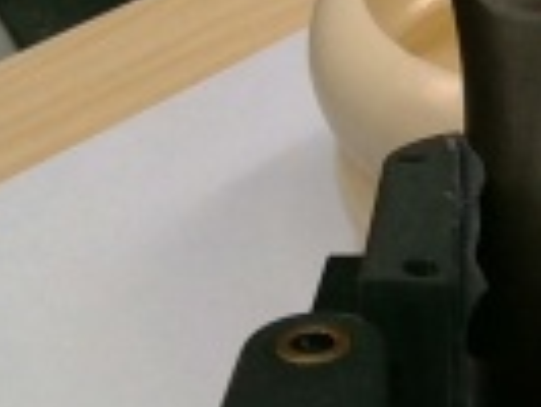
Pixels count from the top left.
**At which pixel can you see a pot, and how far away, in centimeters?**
(404,63), 16.5 cm

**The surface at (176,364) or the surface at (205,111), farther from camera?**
The surface at (205,111)

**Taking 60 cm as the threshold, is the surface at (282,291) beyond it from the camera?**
No

